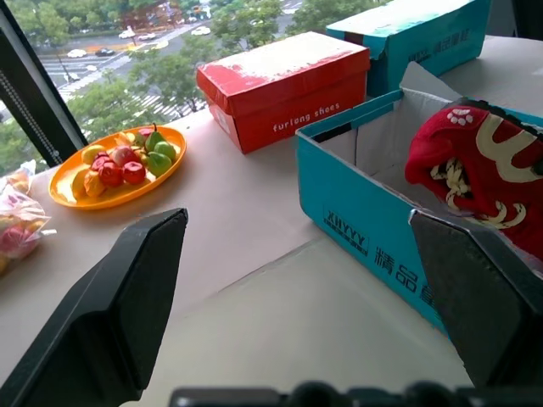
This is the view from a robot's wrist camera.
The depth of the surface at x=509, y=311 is 63 mm.
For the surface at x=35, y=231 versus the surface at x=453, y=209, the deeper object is the surface at x=35, y=231.
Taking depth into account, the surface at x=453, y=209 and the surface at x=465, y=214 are 9 mm apart.
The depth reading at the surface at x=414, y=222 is 102 mm.
